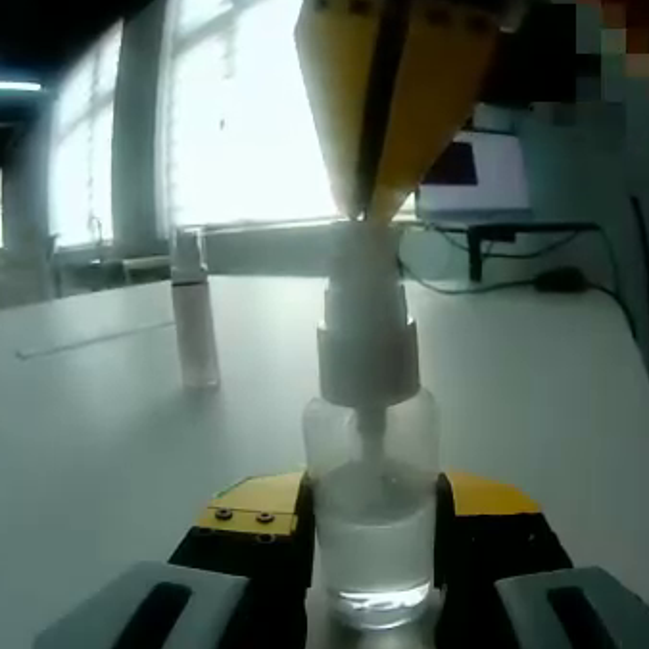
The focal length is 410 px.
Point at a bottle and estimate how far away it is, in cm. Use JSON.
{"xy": [373, 419], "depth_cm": 8.3}
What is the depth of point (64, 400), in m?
0.25
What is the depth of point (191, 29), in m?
1.82
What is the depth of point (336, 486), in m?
0.09
